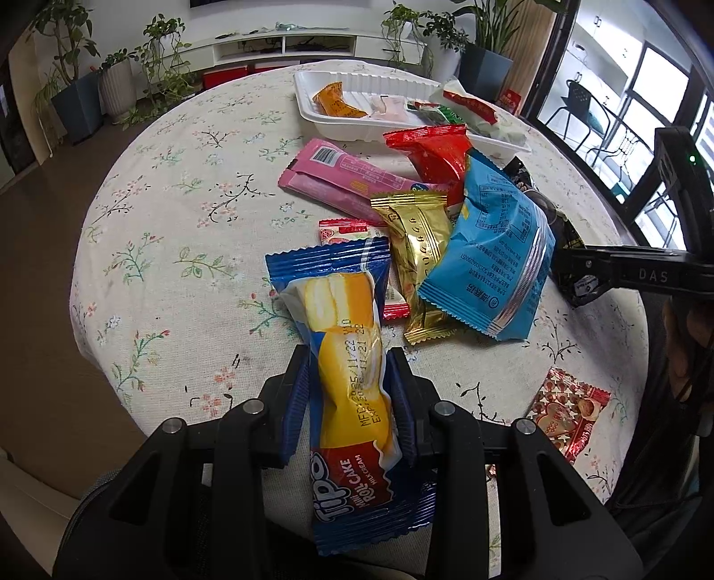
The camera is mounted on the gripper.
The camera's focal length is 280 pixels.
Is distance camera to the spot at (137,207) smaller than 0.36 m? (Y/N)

Y

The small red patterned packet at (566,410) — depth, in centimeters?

10.4 cm

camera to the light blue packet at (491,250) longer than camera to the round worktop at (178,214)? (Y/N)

N

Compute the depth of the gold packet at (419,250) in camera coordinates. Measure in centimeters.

13.6 cm

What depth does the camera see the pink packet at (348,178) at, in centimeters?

17.3 cm

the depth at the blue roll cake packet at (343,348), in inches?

3.7 in

